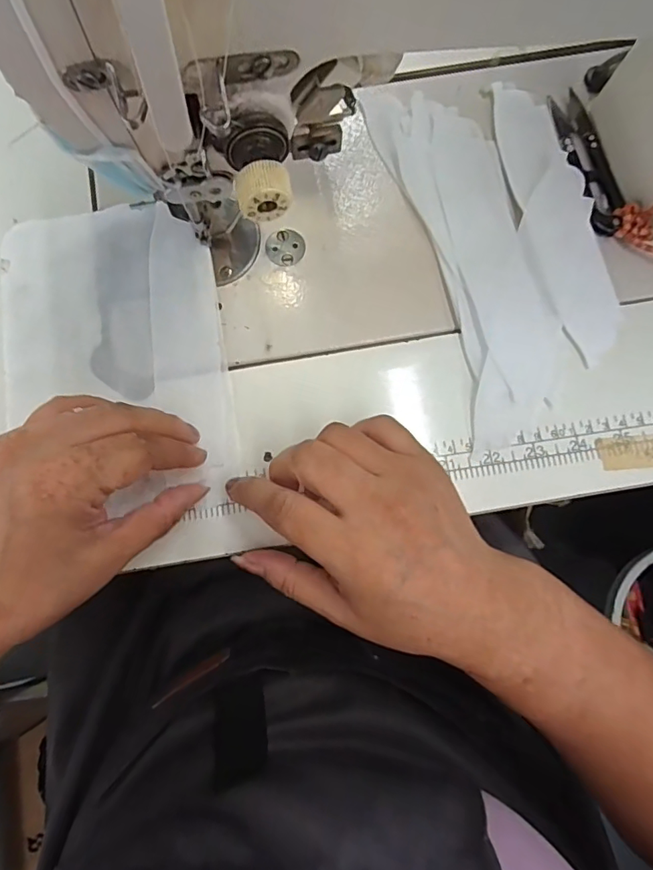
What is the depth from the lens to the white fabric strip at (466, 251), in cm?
30.0
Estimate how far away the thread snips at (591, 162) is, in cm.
31.1
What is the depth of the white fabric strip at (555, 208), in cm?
30.1
